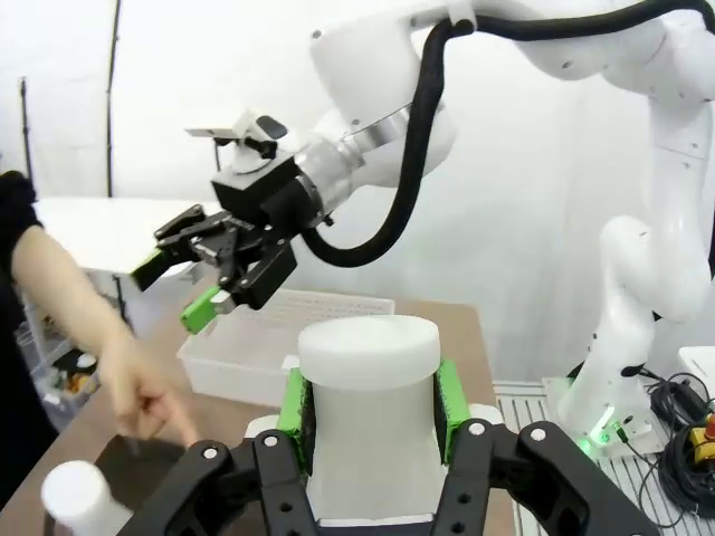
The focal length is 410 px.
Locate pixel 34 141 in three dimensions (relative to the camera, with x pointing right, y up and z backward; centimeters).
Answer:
(-192.5, 78.9, -176.7)

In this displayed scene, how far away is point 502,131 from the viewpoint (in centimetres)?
134.7

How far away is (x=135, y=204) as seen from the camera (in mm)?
1351

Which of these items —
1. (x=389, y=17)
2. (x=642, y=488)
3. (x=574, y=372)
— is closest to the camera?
(x=389, y=17)

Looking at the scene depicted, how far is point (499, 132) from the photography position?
1349 millimetres

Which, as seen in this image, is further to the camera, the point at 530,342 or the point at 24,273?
the point at 530,342

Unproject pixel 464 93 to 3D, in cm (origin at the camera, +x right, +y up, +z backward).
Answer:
(38.2, 64.4, -131.6)

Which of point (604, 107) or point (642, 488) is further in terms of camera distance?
point (604, 107)

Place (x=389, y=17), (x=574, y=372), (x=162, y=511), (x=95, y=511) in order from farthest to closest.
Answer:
(x=574, y=372) > (x=389, y=17) > (x=95, y=511) > (x=162, y=511)

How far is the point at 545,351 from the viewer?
1630mm

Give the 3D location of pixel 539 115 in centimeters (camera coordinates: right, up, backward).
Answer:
(66.2, 57.5, -129.7)

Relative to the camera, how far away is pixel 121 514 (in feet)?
0.753

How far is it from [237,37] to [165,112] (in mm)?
453

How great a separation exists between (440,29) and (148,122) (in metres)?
1.674

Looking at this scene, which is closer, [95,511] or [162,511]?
[162,511]

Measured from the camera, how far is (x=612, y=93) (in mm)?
1183

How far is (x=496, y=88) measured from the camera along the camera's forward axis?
1289 millimetres

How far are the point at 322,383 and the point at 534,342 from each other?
1.721 metres

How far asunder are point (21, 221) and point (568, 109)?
5.205 feet

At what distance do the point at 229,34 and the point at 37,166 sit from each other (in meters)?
1.538

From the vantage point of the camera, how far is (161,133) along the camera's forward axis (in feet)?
5.052

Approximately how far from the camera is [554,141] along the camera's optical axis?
1.321 m

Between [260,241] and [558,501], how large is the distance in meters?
0.296
